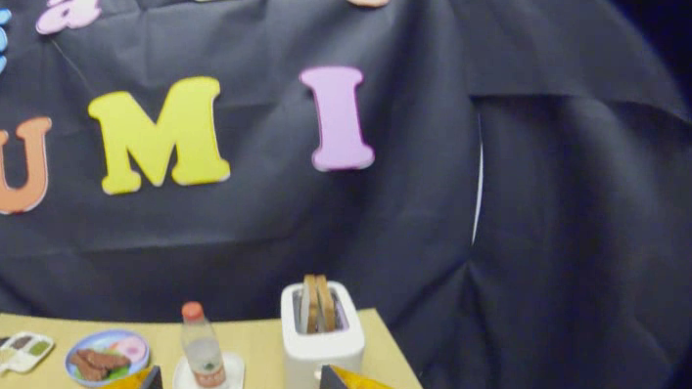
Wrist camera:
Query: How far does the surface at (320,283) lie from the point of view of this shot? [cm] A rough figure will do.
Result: Depth: 51 centimetres.
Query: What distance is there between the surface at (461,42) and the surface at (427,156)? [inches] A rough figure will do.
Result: Close to 17 inches.
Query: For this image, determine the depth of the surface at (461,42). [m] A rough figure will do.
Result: Around 0.79 metres.
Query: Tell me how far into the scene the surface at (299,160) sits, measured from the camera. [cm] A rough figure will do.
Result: The surface at (299,160) sits about 76 centimetres away.
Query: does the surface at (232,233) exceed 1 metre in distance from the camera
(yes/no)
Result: No
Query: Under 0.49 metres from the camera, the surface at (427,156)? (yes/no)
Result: No
